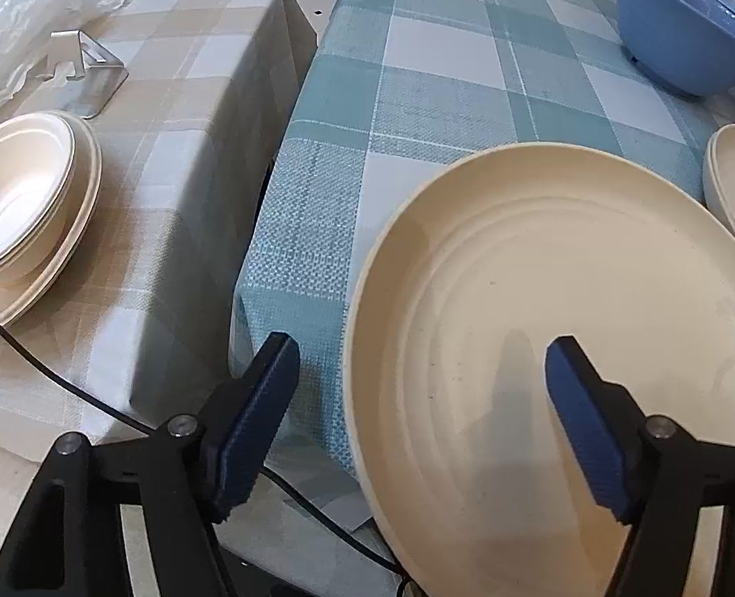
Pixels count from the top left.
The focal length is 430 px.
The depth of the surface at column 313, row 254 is 18.7cm.
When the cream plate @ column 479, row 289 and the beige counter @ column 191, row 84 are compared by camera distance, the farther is the beige counter.
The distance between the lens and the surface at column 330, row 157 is 21.6cm.
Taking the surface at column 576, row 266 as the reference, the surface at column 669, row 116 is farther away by 10.3cm.
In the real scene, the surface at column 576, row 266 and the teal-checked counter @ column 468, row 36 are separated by 23.6cm, point to point.
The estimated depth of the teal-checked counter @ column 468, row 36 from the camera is 30.1cm.
